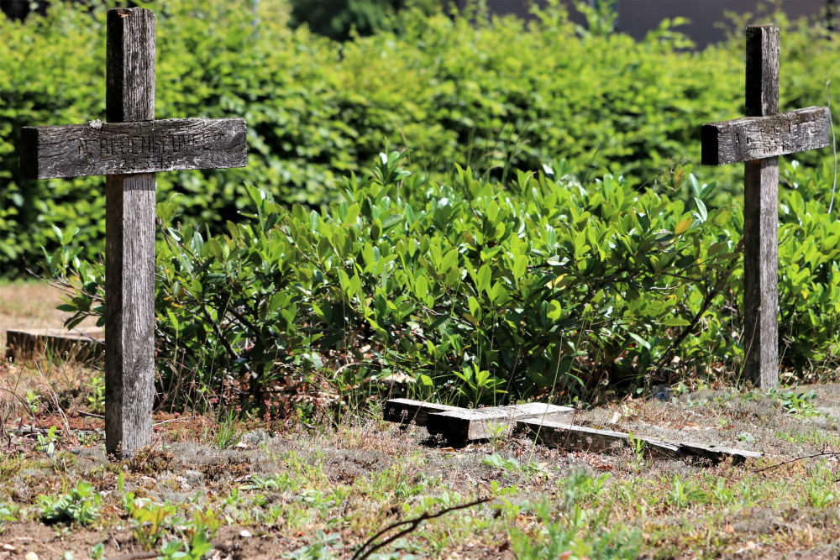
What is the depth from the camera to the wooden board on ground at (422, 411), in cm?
856.2
